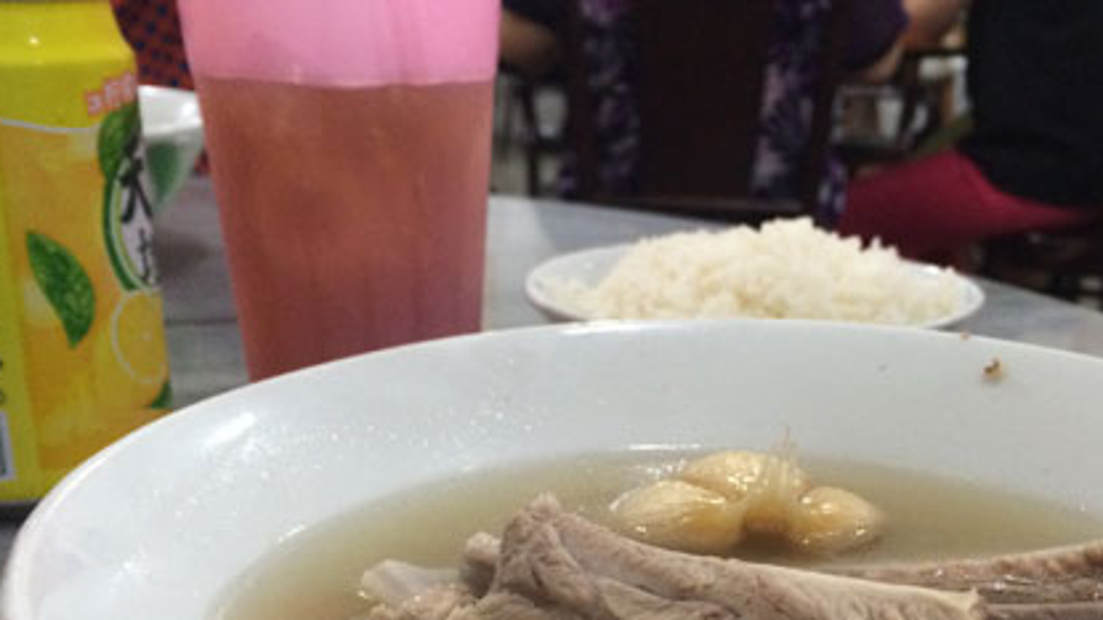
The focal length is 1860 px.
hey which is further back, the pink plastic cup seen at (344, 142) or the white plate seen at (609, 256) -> the white plate
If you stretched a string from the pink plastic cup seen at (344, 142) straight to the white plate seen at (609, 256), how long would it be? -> 178mm
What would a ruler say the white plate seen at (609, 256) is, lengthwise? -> 162mm
